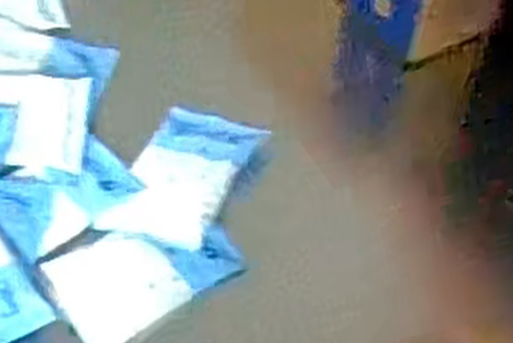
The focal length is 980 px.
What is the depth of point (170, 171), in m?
0.740
